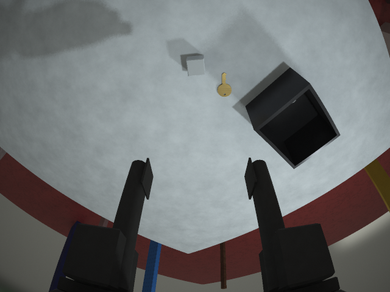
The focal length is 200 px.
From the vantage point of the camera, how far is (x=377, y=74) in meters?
0.301

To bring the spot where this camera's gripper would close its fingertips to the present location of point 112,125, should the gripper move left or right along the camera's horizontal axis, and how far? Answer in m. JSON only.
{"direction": "left", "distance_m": 0.198}

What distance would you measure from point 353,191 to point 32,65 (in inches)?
119.78

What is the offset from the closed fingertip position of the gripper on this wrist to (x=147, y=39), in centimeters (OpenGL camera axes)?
(-8.8, 20.5, -20.8)

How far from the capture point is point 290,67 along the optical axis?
0.330 m

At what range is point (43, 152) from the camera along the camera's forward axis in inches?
19.93

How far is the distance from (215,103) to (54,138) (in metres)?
0.460

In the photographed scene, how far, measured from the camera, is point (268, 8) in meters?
0.264

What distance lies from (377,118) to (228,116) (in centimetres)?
44.1

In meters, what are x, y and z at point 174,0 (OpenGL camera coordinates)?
(-0.036, 0.247, -0.266)

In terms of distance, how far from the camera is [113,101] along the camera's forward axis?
1.296ft

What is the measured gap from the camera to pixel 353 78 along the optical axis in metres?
0.321

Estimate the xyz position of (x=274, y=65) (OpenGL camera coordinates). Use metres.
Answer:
(0.151, 0.153, -0.332)

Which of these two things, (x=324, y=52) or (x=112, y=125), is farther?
(x=112, y=125)

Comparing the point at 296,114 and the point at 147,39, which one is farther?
the point at 296,114

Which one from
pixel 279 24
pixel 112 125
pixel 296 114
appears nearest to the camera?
pixel 279 24

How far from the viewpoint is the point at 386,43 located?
2.577ft

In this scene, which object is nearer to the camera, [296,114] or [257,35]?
[257,35]

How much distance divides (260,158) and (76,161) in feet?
1.738

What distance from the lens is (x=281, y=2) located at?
0.832ft

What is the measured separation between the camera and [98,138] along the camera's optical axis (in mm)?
461

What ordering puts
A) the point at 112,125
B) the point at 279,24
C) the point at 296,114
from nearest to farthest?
the point at 279,24 → the point at 296,114 → the point at 112,125

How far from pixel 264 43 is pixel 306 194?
0.510 m

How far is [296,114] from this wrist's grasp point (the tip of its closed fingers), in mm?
372

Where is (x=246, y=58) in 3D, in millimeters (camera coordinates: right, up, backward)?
(96, 161, -328)

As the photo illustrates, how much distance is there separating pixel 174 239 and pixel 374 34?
3.256 feet
